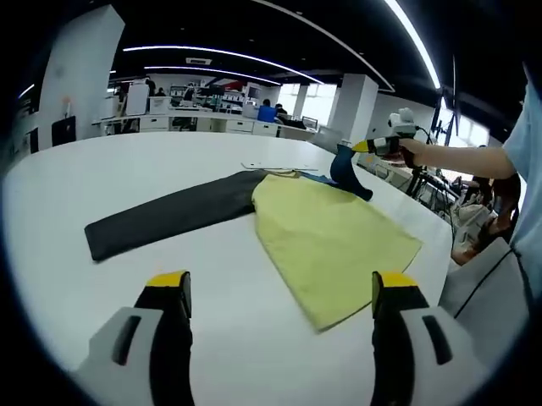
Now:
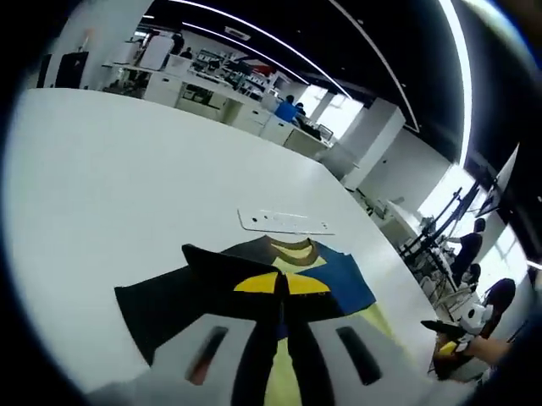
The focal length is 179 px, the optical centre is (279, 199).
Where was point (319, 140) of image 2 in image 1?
[305, 129]
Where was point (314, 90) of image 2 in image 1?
[288, 88]
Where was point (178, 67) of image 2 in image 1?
[160, 106]
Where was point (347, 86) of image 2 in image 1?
[315, 74]
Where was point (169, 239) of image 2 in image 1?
[203, 175]
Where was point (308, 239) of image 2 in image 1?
[293, 170]
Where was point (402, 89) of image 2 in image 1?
[363, 57]
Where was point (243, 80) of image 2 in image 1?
[220, 101]
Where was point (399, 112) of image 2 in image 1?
[369, 80]
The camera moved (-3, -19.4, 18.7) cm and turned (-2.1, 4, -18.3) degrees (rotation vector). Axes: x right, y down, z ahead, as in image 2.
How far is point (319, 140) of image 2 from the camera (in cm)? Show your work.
In image 1: (305, 129)
Lens distortion: small
With the camera's turn undone = (305, 129) rotated by (2.1, -4, 18.3) degrees = (315, 132)
Shift in y = 132 - 140 = -8 px, too small to triangulate
Depth by eye ≈ 271.6 cm
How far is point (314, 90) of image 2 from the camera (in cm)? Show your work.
In image 1: (288, 88)
Lens distortion: too large to triangulate
Depth by eye ≈ 586.8 cm
